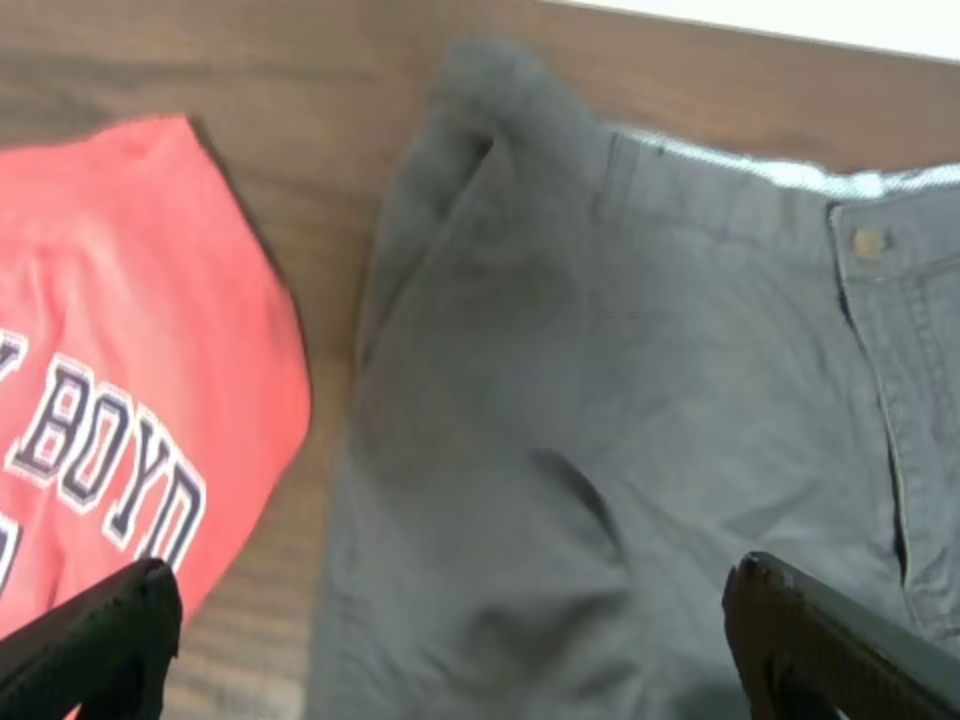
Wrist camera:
the grey shorts at (719, 357) side relative to gripper (left/right): right
the red T-shirt at (61, 383) horizontal side vs hand: left
the red T-shirt at (61, 383) ahead of fingertips along the gripper's pointing direction (inches): 6.1
the grey shorts at (719, 357) along-axis distance ahead of gripper (inches): 7.8
